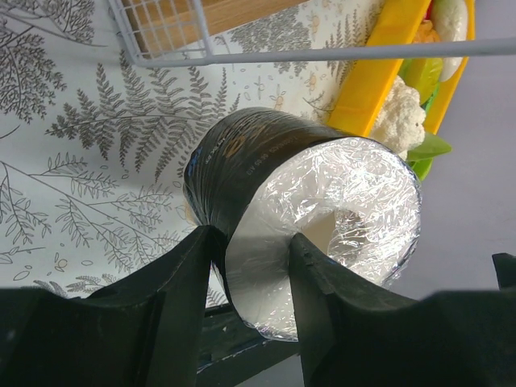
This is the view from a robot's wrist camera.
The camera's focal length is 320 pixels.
Projected onto the approach axis, the distance from the fingertips to the yellow bin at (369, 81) comes to 10.5 in.
The horizontal offset in the image from the tool tip to the yellow bin is 5.6 in to the right.
The gap between the jaw tips and the black-wrapped paper towel roll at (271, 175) is about 1.7 in.
